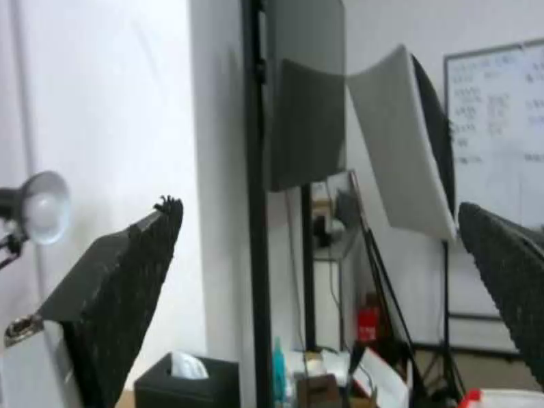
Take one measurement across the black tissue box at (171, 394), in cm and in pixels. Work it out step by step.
Actual span ≈ 22.6 cm
Edges: (135, 397), (239, 390)
Span in pixels = √((239 − 135)² + (397 − 390)²) = 104 px
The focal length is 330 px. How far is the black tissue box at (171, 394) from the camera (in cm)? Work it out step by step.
Depth = focal length × actual span ÷ span in pixels = 330 × 22.6 ÷ 104 = 71.7 cm
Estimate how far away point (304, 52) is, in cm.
94.5
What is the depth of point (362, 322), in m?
2.62
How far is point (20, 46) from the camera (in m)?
0.90
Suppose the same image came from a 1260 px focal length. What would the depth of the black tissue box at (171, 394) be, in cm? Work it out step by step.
Depth = focal length × actual span ÷ span in pixels = 1260 × 22.6 ÷ 104 = 273.8 cm
